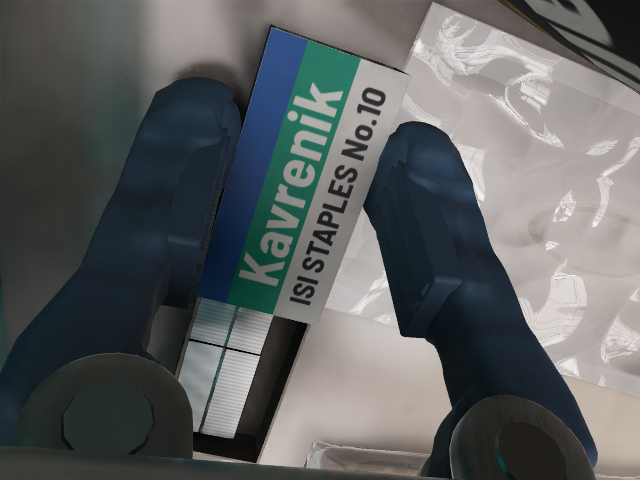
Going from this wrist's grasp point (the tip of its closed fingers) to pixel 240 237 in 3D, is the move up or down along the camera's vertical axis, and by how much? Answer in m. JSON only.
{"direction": "down", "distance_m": 0.018}

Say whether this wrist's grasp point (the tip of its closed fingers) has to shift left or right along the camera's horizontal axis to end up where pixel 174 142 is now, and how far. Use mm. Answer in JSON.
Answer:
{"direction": "left", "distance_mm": 21}

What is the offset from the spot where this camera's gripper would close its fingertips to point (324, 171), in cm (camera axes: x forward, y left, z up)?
(-0.4, -0.4, -0.5)

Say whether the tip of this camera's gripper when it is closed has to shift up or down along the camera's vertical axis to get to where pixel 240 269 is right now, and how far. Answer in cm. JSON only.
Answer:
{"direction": "down", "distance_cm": 2.4}

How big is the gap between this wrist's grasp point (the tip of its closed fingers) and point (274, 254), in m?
0.022

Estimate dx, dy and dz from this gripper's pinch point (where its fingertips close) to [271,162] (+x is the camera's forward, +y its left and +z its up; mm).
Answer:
(-6, 6, -3)

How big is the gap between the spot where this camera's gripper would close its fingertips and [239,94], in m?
0.019

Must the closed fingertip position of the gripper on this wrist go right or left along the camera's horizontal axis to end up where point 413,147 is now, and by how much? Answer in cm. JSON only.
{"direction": "right", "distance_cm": 2.1}

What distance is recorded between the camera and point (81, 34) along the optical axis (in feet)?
0.384

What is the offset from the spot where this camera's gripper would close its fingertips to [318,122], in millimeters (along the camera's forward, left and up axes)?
(-8, -3, 4)

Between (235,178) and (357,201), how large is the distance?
2.5cm

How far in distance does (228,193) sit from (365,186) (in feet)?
0.090

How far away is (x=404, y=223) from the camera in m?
0.106

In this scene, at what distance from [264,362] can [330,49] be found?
7.7cm

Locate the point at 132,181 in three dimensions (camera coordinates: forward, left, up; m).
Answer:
(0.093, 0.029, 0.009)

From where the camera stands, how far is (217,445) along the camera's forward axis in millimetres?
148

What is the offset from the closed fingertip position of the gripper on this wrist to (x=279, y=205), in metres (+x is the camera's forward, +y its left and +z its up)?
(-0.002, 0.005, -0.011)

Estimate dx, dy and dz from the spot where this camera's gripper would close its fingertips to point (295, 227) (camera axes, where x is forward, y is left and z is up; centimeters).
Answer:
(0.0, 0.2, -1.6)

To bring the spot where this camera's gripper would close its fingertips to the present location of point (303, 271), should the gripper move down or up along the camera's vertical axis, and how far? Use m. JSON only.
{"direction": "down", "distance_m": 0.025}

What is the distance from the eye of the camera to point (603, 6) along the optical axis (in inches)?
2.15
